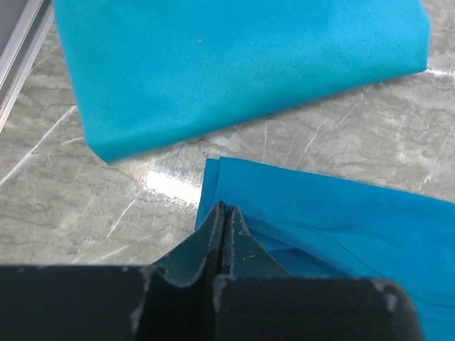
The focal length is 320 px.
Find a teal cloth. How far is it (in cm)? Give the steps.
Position in the image: (175, 60)
Edges: (68, 68), (425, 68)
Apparent span = 425 - 68 = 357 px
Real span ~ 24.8 cm
Distance from the camera = focal length * real span / apparent span = 320 * 24.8 / 357 = 22.2 cm
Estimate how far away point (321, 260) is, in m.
0.217
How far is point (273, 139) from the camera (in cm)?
23.4
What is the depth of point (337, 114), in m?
0.242
